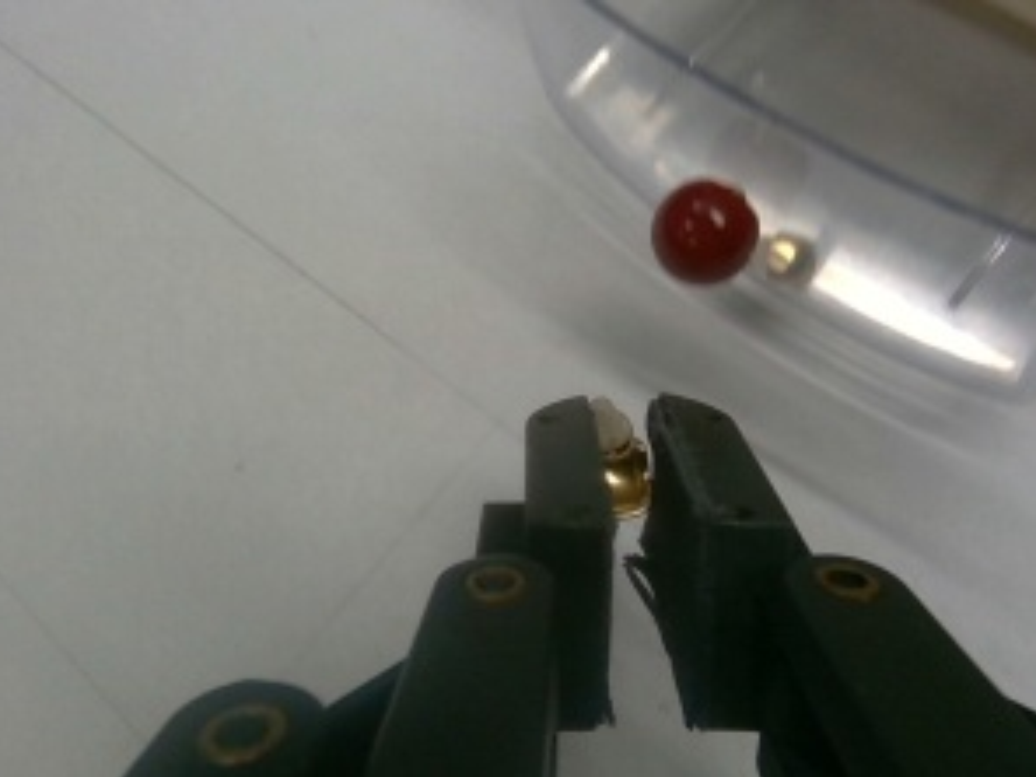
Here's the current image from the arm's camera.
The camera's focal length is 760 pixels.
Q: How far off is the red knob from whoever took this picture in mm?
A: 120 mm.
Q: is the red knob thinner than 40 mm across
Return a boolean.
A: True
